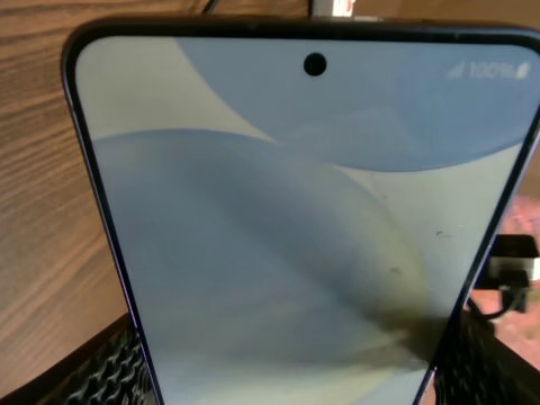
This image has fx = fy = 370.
(1) Camera-to-point at [52, 333] range?
(A) 11.8 centimetres
(B) 23.0 centimetres
Solution: (B)
(2) what is distance of the point at [219, 132] to the camera
(A) 9.6 centimetres
(B) 6.0 centimetres
Solution: (B)
(3) Out of the point at [383, 296] and the point at [124, 312], which one is the farther away?
(A) the point at [124, 312]
(B) the point at [383, 296]
Solution: (A)
(4) please estimate depth for the point at [178, 251]
(A) 13.9 centimetres
(B) 7.4 centimetres
Solution: (B)
